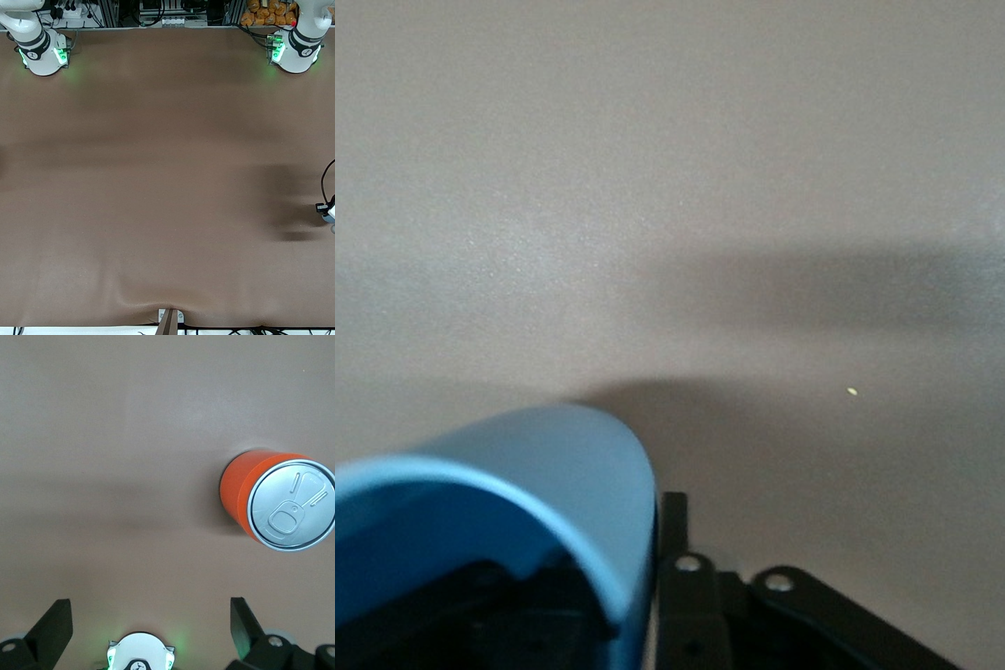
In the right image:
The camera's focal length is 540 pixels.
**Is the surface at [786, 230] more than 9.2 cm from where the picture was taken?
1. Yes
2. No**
1

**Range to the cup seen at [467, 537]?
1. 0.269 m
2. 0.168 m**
2

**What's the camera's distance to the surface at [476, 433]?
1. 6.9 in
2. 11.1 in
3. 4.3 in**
1

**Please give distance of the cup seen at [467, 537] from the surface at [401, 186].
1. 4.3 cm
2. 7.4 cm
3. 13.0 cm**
3

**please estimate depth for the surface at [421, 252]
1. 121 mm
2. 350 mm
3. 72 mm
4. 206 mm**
4

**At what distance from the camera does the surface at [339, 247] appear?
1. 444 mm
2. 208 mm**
2

